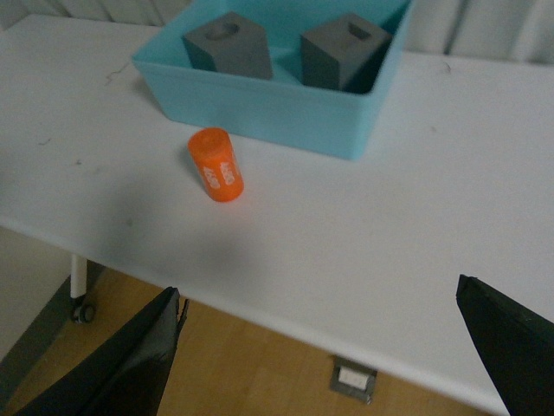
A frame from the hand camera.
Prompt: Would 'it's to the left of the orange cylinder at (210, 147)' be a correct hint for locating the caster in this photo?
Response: Yes

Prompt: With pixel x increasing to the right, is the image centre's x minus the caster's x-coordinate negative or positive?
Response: Positive

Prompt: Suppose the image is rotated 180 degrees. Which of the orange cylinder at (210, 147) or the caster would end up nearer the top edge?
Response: The caster

